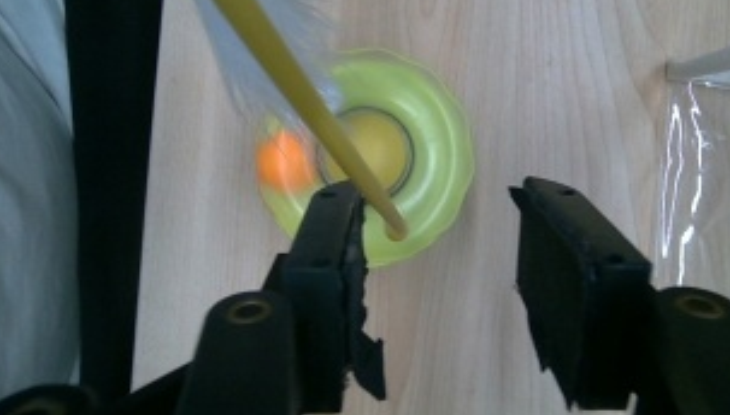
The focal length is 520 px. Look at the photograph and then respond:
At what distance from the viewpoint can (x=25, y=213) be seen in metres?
0.252

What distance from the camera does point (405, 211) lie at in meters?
0.202

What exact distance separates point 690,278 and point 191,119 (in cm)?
26.7

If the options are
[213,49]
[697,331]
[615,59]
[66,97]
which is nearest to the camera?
[697,331]

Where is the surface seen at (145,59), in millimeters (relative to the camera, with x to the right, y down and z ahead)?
(-125, -85, 304)

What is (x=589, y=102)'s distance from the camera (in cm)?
26.4

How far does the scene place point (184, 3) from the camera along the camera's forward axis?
25.0 centimetres

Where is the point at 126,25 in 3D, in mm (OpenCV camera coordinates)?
(-137, -105, 306)

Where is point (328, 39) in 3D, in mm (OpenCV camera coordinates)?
(-17, -82, 255)

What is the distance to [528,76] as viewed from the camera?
26.2 centimetres

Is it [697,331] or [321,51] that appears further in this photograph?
[321,51]

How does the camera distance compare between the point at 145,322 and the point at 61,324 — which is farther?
the point at 61,324

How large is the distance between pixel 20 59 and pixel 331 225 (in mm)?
279

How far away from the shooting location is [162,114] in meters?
0.250

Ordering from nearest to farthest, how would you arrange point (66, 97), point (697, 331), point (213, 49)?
point (697, 331) → point (213, 49) → point (66, 97)

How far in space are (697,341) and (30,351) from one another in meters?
0.283

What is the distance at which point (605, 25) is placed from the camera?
0.868 feet

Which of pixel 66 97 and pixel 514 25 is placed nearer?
pixel 514 25

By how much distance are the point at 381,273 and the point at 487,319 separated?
58 mm

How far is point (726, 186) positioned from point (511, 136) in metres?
0.124

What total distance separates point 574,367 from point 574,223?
0.023m

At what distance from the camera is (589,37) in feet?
0.866

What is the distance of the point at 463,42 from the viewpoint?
25.9cm
